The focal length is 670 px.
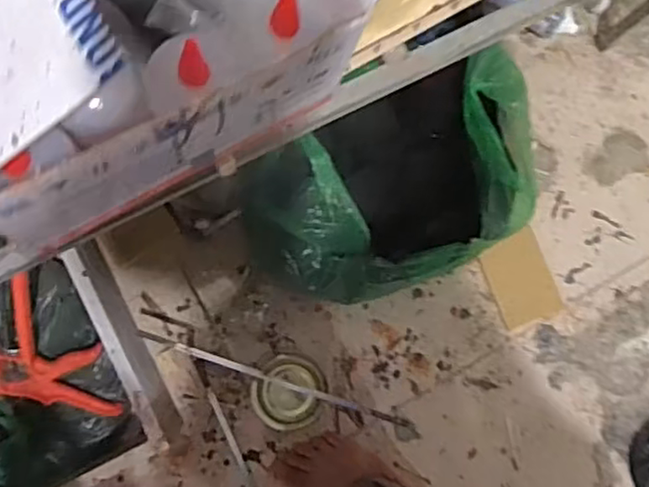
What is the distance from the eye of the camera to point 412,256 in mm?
814

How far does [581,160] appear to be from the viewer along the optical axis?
104.0 cm

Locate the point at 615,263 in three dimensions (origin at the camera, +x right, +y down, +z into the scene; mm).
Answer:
(457, 31, 1038)

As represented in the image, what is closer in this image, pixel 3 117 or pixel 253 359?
pixel 3 117

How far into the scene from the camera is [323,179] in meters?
0.74

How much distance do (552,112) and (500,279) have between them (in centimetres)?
28.0

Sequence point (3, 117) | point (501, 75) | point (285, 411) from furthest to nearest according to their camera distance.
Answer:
1. point (285, 411)
2. point (501, 75)
3. point (3, 117)

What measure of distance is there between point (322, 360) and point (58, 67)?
745 mm

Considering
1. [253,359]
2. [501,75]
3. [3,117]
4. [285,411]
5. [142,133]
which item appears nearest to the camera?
[3,117]

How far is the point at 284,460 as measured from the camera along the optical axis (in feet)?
3.12

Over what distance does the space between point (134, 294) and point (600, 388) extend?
712mm

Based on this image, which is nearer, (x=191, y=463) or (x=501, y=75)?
(x=501, y=75)

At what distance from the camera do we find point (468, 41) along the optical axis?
0.55 meters

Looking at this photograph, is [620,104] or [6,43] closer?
[6,43]

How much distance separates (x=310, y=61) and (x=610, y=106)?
84.3cm

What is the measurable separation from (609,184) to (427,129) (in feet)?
1.31

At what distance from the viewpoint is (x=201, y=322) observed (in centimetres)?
96.5

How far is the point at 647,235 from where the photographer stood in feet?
3.42

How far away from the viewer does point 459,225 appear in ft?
2.71

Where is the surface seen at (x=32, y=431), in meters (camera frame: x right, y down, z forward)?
(-0.370, 0.239, 0.861)

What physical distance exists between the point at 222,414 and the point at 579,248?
0.60m

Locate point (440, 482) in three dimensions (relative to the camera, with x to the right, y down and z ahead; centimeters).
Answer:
(17.1, 34.8, 97.9)

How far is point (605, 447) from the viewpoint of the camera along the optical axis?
1.01 meters
